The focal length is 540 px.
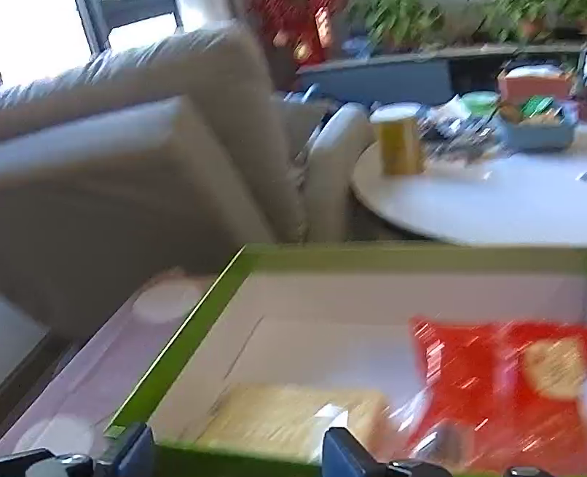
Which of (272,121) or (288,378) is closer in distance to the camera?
(288,378)

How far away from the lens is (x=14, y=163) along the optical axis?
0.599m

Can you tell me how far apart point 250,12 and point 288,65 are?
31.4cm

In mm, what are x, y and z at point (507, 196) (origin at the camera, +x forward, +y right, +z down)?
(840, 351, -76)

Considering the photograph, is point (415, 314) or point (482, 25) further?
point (482, 25)

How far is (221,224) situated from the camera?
0.631 meters

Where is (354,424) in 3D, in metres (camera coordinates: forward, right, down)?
(0.301, 0.037, 0.107)

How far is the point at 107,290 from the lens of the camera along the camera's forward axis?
0.793 meters

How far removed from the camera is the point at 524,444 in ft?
0.771

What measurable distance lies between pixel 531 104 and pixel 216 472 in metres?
1.087

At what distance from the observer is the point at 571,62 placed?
2024 mm

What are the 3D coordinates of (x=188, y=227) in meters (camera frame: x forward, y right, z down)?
(0.628, -0.122, -0.014)

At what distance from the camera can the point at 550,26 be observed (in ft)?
6.850

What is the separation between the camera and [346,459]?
0.348 feet

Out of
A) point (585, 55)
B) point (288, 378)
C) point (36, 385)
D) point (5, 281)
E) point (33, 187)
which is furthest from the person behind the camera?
point (36, 385)

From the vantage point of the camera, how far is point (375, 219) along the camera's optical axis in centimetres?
90.0

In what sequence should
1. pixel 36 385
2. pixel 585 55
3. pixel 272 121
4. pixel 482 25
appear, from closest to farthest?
pixel 272 121, pixel 585 55, pixel 36 385, pixel 482 25

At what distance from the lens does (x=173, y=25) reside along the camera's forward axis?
2.358 m

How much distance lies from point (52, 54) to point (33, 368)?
1066 mm

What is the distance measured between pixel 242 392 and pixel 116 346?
18.8cm

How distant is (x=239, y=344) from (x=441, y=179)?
2.082 ft

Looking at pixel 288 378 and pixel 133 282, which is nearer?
pixel 288 378

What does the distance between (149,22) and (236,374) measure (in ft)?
7.003
